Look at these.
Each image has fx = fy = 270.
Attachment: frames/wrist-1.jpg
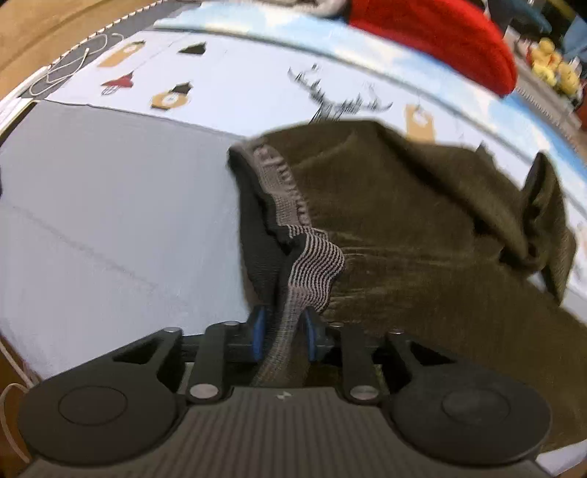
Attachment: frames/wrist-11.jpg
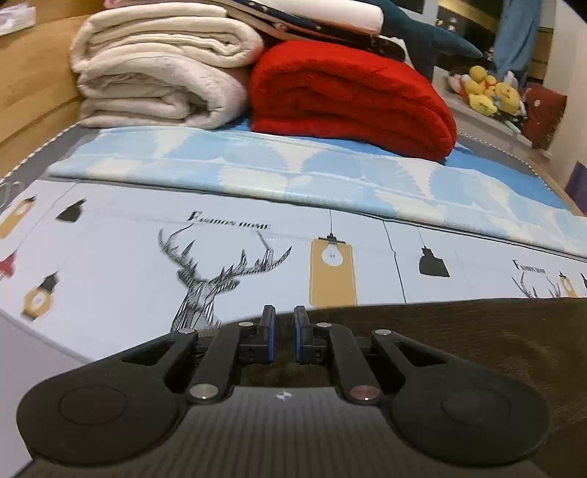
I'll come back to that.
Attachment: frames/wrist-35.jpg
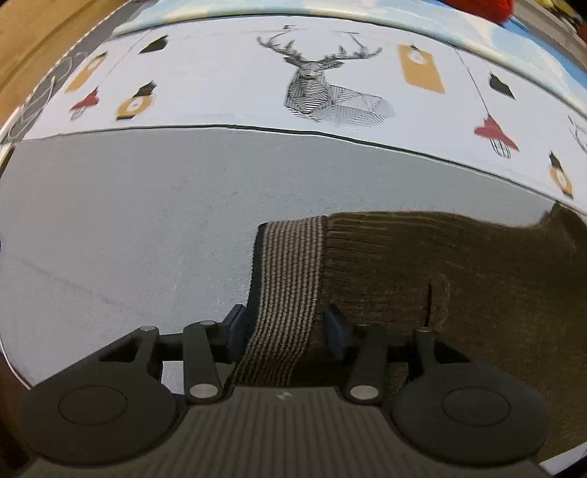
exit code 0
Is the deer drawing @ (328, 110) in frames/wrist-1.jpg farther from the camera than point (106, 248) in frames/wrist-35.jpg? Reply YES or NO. YES
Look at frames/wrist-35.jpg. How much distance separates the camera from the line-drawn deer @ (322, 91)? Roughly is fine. 28 centimeters
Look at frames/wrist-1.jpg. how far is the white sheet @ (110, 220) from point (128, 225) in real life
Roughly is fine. 3 centimeters
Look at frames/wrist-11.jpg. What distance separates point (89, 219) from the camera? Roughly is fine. 37 centimeters
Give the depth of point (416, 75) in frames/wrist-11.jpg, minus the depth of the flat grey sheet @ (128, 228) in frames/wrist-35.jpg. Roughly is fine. 33 centimeters
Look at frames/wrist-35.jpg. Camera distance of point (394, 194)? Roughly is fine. 23 centimeters
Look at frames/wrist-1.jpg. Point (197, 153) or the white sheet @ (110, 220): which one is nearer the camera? The white sheet @ (110, 220)
